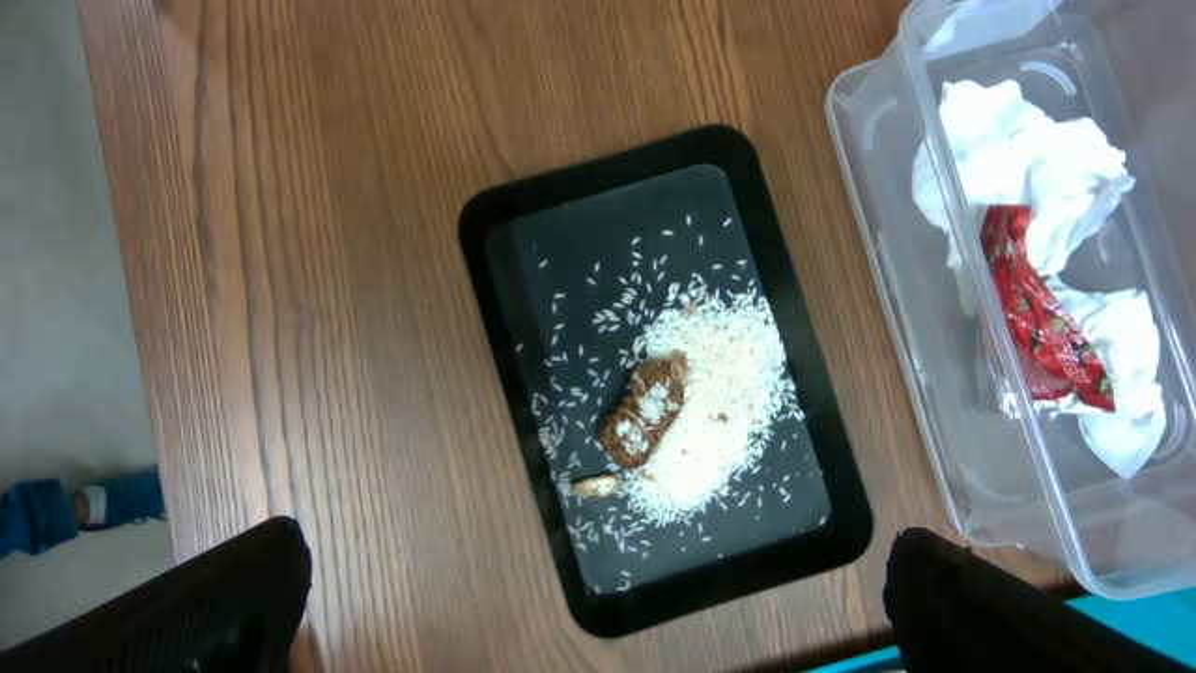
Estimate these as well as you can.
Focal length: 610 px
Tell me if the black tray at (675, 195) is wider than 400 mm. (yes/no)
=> No
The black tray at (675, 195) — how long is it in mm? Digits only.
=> 287
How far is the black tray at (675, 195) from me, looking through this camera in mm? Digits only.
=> 400
